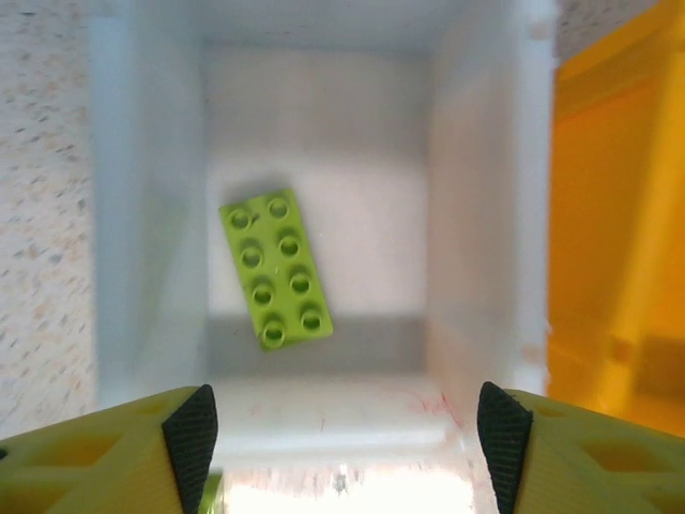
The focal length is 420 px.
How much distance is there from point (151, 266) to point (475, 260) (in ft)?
0.33

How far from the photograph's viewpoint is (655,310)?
199mm

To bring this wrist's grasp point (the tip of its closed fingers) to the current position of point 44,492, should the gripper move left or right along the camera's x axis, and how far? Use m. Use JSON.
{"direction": "left", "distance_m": 0.042}

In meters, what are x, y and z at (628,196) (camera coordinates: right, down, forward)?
(0.088, -0.018, 0.127)

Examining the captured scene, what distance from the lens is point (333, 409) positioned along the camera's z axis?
15.7 centimetres

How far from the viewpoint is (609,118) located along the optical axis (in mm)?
142

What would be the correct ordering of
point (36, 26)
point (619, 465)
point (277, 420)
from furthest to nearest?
point (36, 26) > point (277, 420) > point (619, 465)

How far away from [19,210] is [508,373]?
0.20 m

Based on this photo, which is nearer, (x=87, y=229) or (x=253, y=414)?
(x=253, y=414)

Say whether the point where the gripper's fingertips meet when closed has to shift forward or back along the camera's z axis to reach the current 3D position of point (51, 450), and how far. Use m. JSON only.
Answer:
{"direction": "back", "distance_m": 0.028}

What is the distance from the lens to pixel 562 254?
0.525 feet

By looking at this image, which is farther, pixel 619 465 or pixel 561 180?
pixel 561 180

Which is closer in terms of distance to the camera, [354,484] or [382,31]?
[382,31]

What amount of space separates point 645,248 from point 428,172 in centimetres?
9.0

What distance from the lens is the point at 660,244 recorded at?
0.12m

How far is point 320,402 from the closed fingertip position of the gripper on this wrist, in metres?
0.07

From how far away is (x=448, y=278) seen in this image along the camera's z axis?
0.531ft

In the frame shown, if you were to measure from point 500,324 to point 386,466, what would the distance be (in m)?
0.11

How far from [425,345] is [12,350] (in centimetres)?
18.0

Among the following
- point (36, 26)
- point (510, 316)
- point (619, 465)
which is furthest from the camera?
point (36, 26)

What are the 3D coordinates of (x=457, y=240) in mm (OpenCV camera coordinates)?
(42, -6, 154)

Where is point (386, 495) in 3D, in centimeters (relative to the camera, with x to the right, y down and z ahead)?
(2.1, 11.2, 19.5)

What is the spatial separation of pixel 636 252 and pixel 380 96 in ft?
0.38

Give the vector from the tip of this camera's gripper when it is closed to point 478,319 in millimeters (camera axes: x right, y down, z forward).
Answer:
(43, -14, 43)

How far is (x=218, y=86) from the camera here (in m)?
0.17

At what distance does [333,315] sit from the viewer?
18.6 centimetres

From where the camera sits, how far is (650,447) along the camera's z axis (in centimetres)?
6.5
